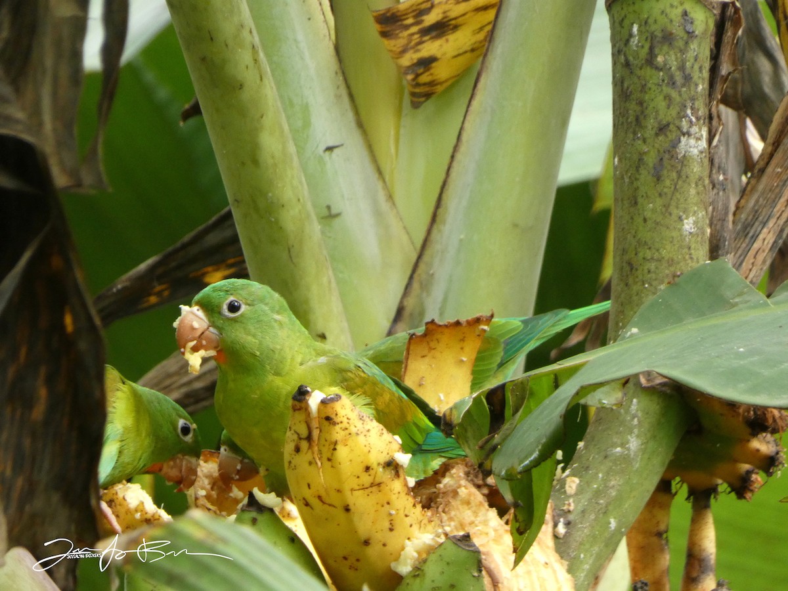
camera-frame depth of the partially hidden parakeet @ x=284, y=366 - 44 centimetres
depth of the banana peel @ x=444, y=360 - 39 centimetres
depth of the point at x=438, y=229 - 42 centimetres
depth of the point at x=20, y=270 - 28 centimetres
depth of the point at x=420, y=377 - 39 centimetres
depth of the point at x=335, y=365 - 42 centimetres
